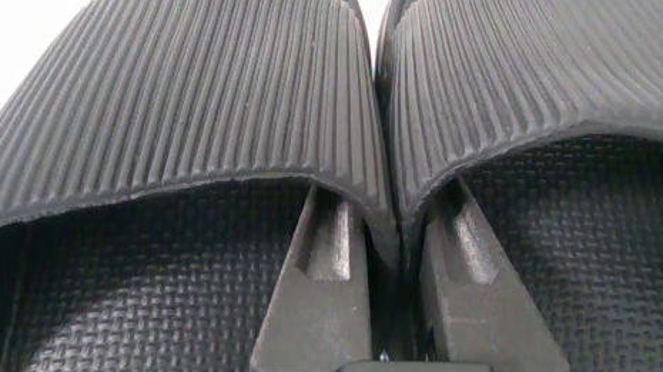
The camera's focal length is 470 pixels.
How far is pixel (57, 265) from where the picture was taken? 9.6cm
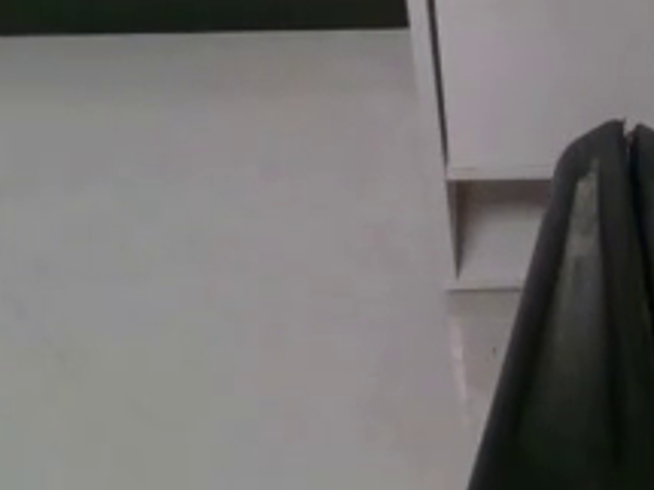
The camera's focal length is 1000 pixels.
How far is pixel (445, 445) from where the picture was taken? 69.8cm
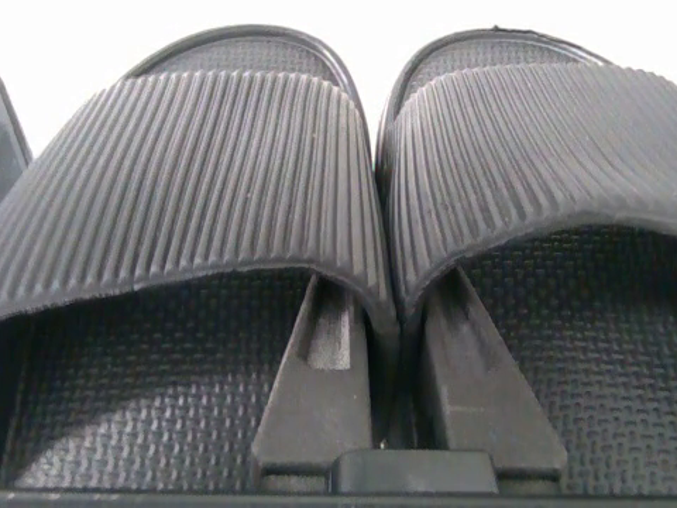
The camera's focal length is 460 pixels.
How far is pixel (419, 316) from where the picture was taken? 7.2cm
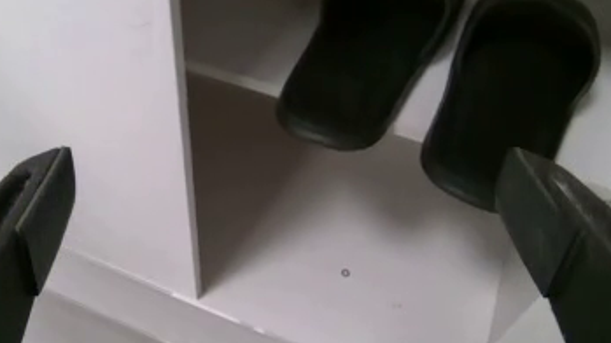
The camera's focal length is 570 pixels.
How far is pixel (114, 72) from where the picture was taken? 35.0cm
